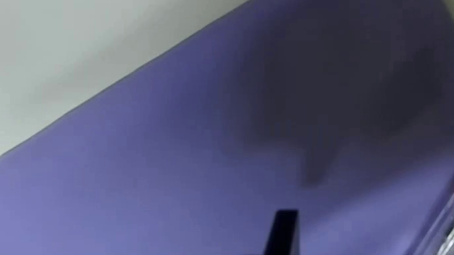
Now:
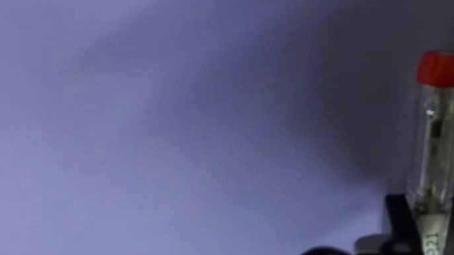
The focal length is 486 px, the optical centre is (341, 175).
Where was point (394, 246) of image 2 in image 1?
on the gripper
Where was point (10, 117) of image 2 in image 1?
[54, 234]
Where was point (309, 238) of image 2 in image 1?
out of view
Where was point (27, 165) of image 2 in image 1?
out of view
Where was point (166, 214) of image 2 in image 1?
out of view
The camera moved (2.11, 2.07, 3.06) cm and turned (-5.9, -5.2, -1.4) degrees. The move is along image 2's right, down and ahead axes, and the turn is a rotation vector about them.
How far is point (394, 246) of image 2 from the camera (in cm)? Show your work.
In image 1: it moves with the camera, so can't triangulate
Depth ≈ 12.8 cm
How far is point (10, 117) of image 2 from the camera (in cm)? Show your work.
In image 1: (54, 234)
Lens distortion: small
Corrected for the turn = (54, 234) rotated by (5.9, 5.2, 1.4) degrees = (112, 176)
Disparity in x = 112 − 10 = 102 px
Pixels from centre = 112 − 341 = -229 px
Depth = (focal length × move right − pixels from centre × move ahead) ÷ disparity = (486 × 2.11 − (-229) × 3.06) ÷ 102 = (1025.46 − (-700.74)) ÷ 102 = 1726.2 ÷ 102 = 16.9 cm
